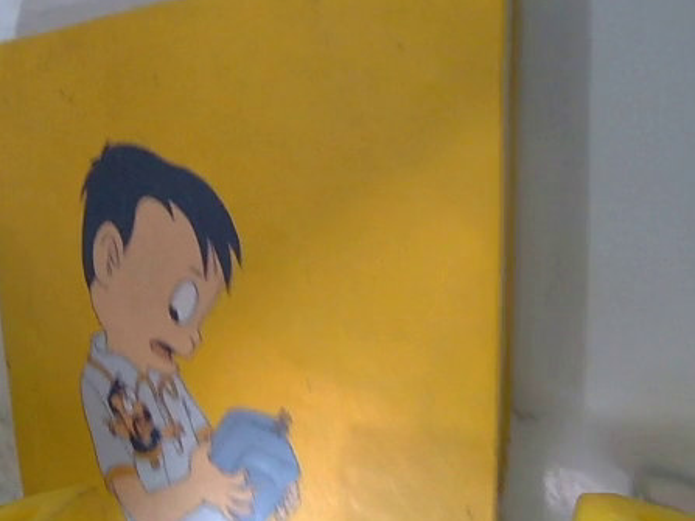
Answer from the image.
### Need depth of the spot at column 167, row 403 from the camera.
The depth is 13.8 centimeters.

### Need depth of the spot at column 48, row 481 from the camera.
The depth is 16.9 centimeters.

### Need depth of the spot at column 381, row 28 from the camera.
The depth is 9.9 centimeters.

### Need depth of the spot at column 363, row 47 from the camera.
The depth is 10.1 centimeters.

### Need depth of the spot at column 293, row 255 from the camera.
The depth is 11.4 centimeters.

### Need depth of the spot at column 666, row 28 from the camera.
The depth is 9.3 centimeters.

